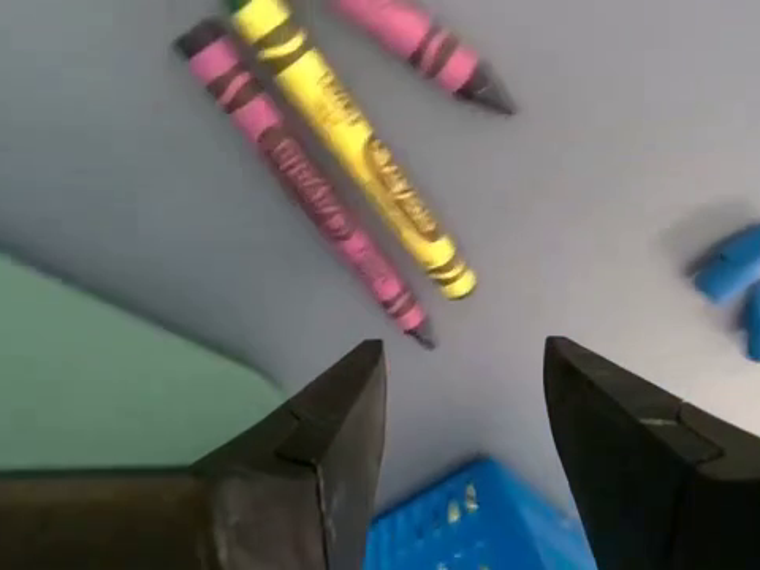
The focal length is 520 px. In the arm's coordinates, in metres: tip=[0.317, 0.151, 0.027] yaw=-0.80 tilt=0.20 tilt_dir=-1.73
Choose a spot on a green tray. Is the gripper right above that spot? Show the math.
Green tray: at (19, 364)
Going straight down, the gripper lands at: (441, 292)
Error right in the picture ≈ -0.107 m
Error up in the picture ≈ -0.011 m
Picture right, in the arm's axes = (cos(yaw), sin(yaw)) = (cos(-0.80), sin(-0.80)) = (0.697, -0.717)
Picture up, in the arm's axes = (-sin(yaw), cos(yaw)) = (0.717, 0.697)
Move = error right × picture right + error up × picture up = -0.107 × (0.697, -0.717) + (-0.011) × (0.717, 0.697) = (-0.082, 0.069) m
New position = tip + move = (0.317, 0.151) + (-0.082, 0.069) = (0.235, 0.220) m
Distance to move = √((-0.082)² + 0.069²) = 0.107 m
Lined up (within 0.02 m)? 0.107 ≥ 0.02, so no
